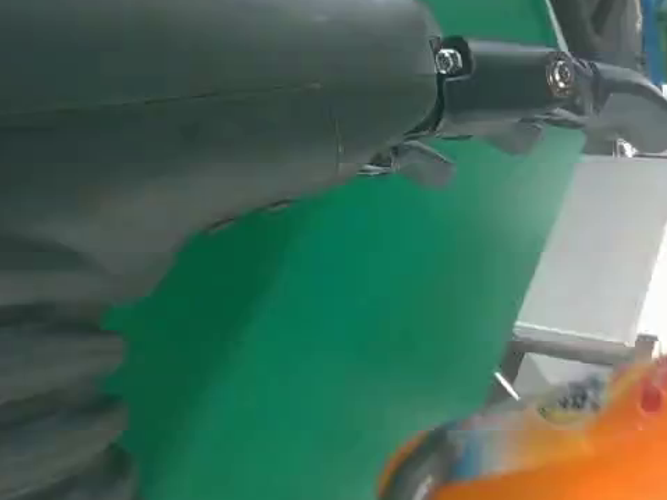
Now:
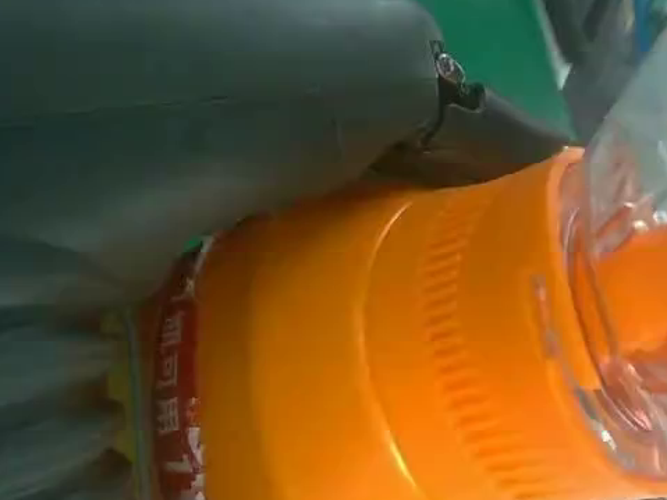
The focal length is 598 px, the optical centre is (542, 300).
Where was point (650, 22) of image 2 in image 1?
[659, 21]
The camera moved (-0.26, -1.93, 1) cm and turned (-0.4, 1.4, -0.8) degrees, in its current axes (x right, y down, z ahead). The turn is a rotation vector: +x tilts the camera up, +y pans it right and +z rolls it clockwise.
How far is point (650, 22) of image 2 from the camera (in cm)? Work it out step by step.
Match in image 1: (659, 21)
Lens distortion: small
Corrected for the turn = (659, 21) rotated by (0.4, -1.4, 0.8) degrees = (648, 19)
Shift in y = 19 - 22 = -3 px, too small to triangulate
Depth ≈ 249.5 cm
